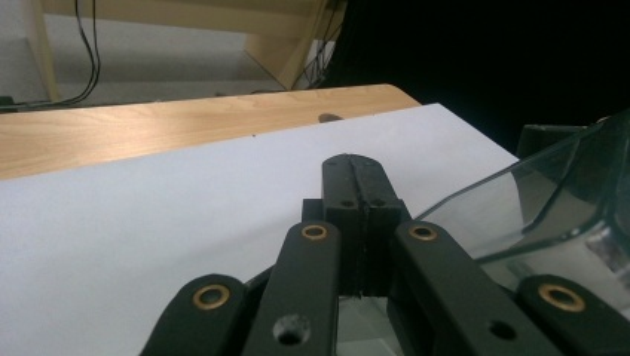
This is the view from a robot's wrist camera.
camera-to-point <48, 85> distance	125.2 cm
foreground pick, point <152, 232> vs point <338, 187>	Point <338, 187>
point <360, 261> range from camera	8.4 cm
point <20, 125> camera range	26.1 cm
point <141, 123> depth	31.3 cm
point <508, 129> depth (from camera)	99.1 cm
